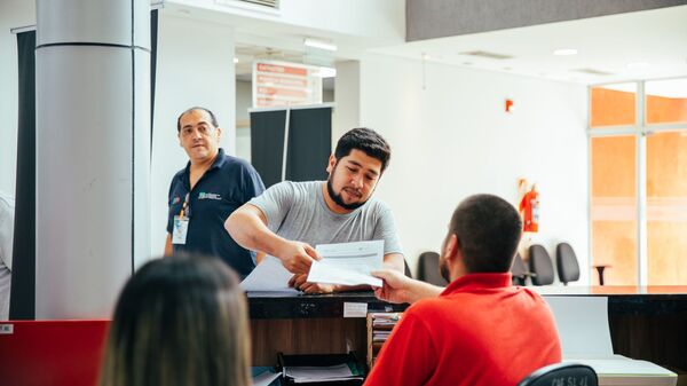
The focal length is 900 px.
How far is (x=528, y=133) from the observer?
10.7m

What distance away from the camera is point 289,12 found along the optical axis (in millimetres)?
7176

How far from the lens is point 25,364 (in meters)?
2.21

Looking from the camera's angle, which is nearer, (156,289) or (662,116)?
(156,289)

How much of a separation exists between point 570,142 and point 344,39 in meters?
4.44

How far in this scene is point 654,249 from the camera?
36.7 feet

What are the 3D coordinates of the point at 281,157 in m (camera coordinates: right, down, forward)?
(-0.51, -0.29, 7.40)

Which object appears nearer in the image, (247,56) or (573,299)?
(573,299)

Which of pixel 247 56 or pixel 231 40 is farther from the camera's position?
pixel 247 56

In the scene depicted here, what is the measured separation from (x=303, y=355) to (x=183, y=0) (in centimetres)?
383

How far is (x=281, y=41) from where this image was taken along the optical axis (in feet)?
26.4

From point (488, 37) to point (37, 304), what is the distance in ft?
19.9

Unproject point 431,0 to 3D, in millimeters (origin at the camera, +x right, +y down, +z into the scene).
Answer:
(780, -1712, 8055)

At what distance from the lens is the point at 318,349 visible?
3164 millimetres

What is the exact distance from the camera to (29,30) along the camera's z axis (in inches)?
195

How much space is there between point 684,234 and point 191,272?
10.7 m

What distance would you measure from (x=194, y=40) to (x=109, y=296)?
4.85 metres

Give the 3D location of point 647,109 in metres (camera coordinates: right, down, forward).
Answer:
(3.71, -1.02, 11.04)

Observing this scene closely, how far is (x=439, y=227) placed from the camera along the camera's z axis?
9586mm

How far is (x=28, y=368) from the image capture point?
221 cm

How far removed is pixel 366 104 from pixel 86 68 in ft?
21.2

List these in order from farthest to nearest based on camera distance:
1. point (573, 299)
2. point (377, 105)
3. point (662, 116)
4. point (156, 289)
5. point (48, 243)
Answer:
point (662, 116) → point (377, 105) → point (573, 299) → point (48, 243) → point (156, 289)

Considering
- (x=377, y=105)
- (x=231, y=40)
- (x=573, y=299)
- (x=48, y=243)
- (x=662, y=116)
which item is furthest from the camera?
(x=662, y=116)
